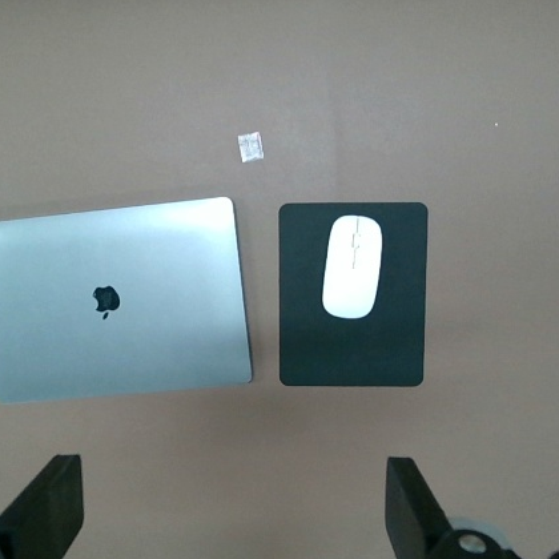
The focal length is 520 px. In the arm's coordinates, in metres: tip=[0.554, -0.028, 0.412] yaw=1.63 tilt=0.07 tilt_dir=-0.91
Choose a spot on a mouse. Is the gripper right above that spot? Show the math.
Mouse: at (353, 256)
Going straight down, the gripper lands at: (281, 281)
Offset right in the picture ≈ 0.080 m
Offset up in the picture ≈ 0.027 m
Picture right, in the arm's axes = (cos(yaw), sin(yaw)) = (cos(1.63), sin(1.63)) = (-0.059, 0.998)
Picture up, in the arm's axes = (-sin(yaw), cos(yaw)) = (-0.998, -0.059)
Move = offset right · picture right + offset up · picture up = 0.080 · (-0.059, 0.998) + 0.027 · (-0.998, -0.059) = (-0.032, 0.078) m
Goal = tip + move = (0.554, -0.028) + (-0.032, 0.078) = (0.522, 0.050) m
Length of the move = √((-0.032)² + 0.078²) = 0.084 m
Lined up (within 0.02 m)? 0.084 ≥ 0.02, so no
